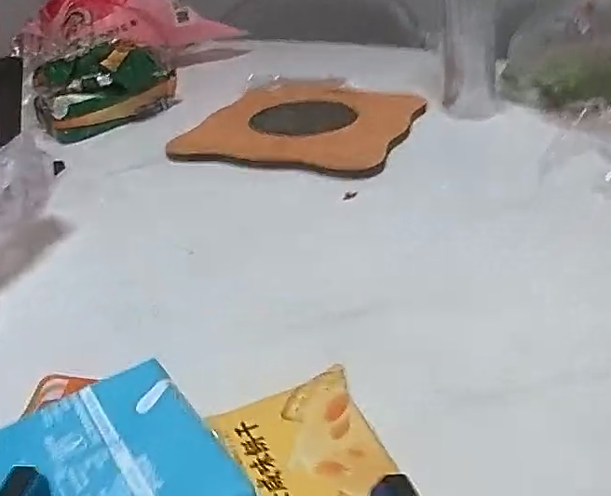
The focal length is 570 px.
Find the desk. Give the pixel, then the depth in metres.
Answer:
(530, 296), 0.286 metres

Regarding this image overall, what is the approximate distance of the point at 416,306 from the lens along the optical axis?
0.932 ft

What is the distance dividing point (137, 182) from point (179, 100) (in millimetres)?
210

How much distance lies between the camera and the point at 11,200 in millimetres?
313

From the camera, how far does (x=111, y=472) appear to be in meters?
0.121

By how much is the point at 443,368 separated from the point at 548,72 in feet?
1.231

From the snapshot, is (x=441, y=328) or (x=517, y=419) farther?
(x=441, y=328)

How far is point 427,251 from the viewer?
32.5 centimetres

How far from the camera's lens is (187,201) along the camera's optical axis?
0.398 m

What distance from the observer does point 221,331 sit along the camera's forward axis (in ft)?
0.907

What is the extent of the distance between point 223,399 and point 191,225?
159 mm

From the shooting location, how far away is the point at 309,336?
0.270 meters

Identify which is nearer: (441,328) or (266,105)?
(441,328)

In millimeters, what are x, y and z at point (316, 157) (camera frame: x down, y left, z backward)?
(-68, -9, -427)

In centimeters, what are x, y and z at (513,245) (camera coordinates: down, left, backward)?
(-0.5, -12.4, -32.6)

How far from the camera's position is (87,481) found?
0.118 metres

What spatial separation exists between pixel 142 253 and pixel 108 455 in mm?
230

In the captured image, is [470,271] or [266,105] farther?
[266,105]
